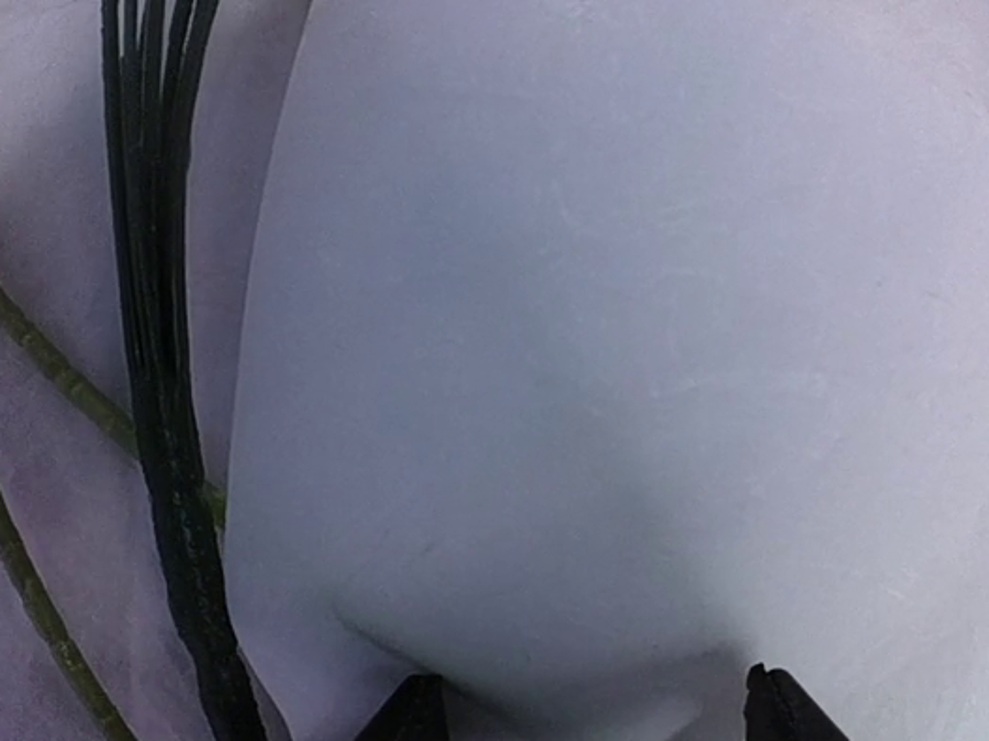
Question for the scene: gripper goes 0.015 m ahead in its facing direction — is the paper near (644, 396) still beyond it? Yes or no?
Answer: Yes.
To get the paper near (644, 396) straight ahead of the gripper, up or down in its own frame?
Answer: Up.
